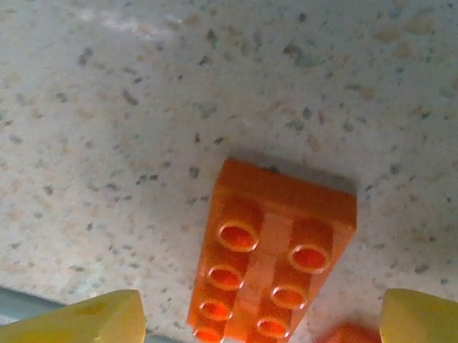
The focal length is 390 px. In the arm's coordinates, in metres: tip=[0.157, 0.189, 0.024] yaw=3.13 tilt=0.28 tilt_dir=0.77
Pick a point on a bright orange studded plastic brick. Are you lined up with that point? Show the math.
Bright orange studded plastic brick: at (279, 230)
Where the gripper would land: (265, 292)
Gap right in the picture: about 0.003 m
Gap up in the picture: about 0.020 m
Picture right, in the arm's axes = (cos(yaw), sin(yaw)) = (cos(3.13), sin(3.13)) = (-1.000, 0.012)
Picture up, in the arm's axes = (-sin(yaw), cos(yaw)) = (-0.012, -1.000)
Move = gap right * picture right + gap up * picture up = 0.003 * (-1.000, 0.012) + 0.020 * (-0.012, -1.000) = (-0.003, -0.020) m
New position = tip + move = (0.157, 0.189) + (-0.003, -0.020) = (0.154, 0.169) m
Length of the move = sqrt((-0.003)^2 + (-0.020)^2) = 0.02022 m
Lined up (within 0.02 m)? 0.02022 >= 0.02, so no
